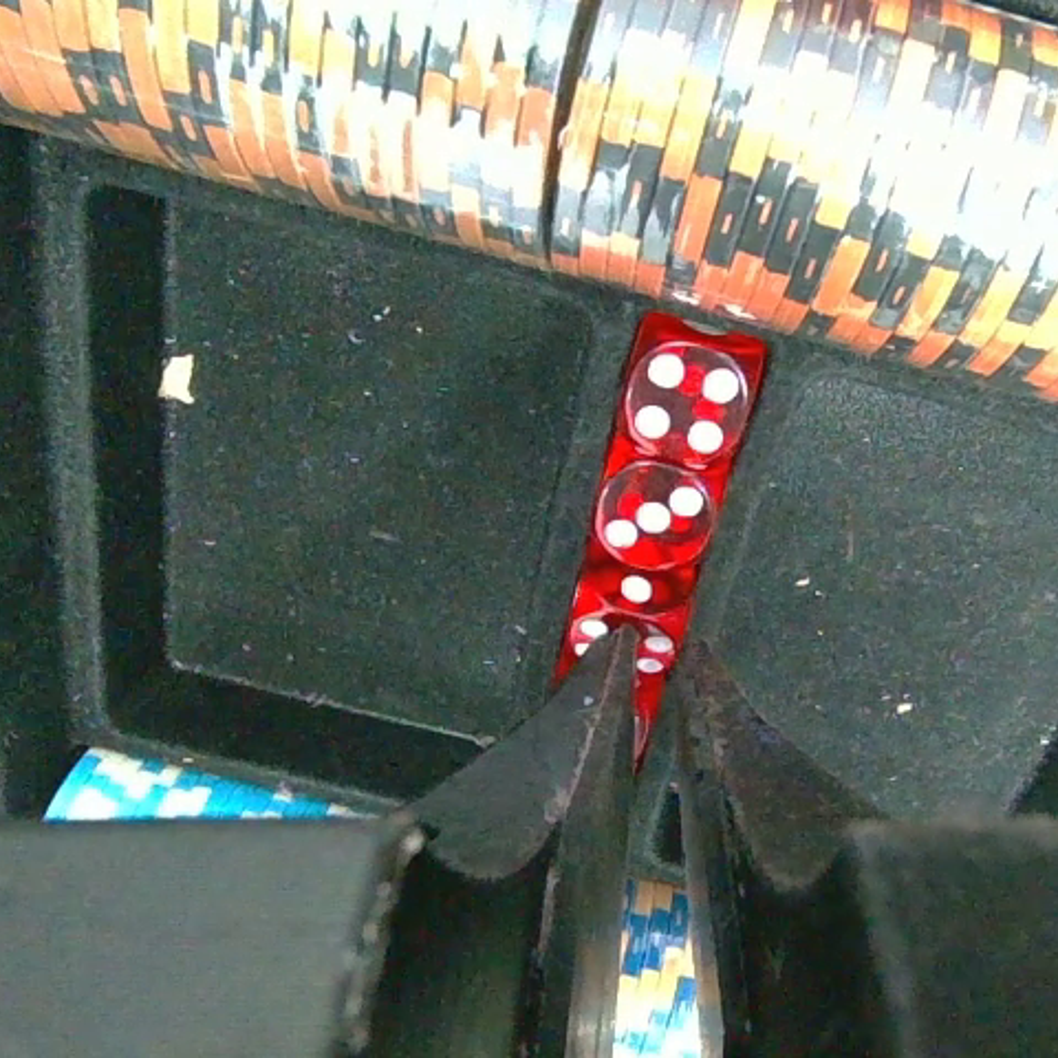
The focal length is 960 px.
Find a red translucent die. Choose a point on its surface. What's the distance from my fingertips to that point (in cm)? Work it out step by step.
Where the fingertips would meet: at (650, 652), depth ≈ 14.9 cm
Red translucent die: at (653, 519), depth ≈ 13.5 cm
Forward = object depth − fingertip depth = 13.5 − 14.9 = -1.4 cm
Right of the fingertips ≈ 0.1 cm
Down from the fingertips ≈ -2.0 cm
Straight-line distance = √(forward² + right² + down²) = √((-1.4)² + 0.1² + (-2.0)²) = 2.4 cm
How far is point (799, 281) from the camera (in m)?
0.102
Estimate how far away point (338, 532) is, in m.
0.164
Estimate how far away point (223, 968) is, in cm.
3.0
